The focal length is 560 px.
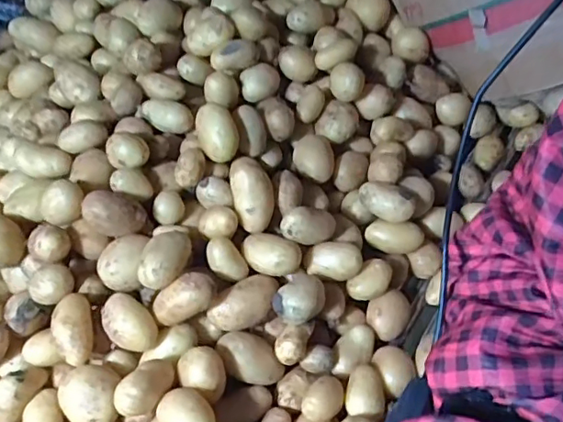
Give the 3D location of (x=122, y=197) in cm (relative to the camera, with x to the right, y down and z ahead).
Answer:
(-14.9, -1.2, 53.3)

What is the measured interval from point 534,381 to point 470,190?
395mm

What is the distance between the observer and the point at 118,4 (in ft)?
2.463

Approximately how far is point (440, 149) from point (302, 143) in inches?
7.54

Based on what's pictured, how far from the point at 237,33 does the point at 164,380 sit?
38.3 centimetres

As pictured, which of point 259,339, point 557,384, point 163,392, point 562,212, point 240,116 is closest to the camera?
point 562,212

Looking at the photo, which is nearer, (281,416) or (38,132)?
(281,416)

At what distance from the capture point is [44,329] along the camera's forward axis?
1.688ft

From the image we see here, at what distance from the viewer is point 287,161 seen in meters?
0.643

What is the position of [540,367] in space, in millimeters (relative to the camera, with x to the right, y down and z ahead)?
(144, 87, 302)

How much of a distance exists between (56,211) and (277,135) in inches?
9.35

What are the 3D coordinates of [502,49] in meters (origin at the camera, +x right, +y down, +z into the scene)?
(0.260, -0.190, 0.641)

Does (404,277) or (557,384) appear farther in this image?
(404,277)

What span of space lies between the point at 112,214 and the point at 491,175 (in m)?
0.444

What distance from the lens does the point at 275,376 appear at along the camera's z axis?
0.518 metres

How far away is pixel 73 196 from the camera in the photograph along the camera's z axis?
0.533 m

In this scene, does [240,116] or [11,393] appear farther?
[240,116]

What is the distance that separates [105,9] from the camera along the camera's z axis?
2.507 feet

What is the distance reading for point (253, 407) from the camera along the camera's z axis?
49.5 centimetres

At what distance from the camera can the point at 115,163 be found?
560mm

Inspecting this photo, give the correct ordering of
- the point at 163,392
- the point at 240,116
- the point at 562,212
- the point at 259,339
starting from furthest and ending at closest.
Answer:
the point at 240,116, the point at 259,339, the point at 163,392, the point at 562,212

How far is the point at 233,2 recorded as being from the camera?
0.695 m

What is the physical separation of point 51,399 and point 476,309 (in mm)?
363
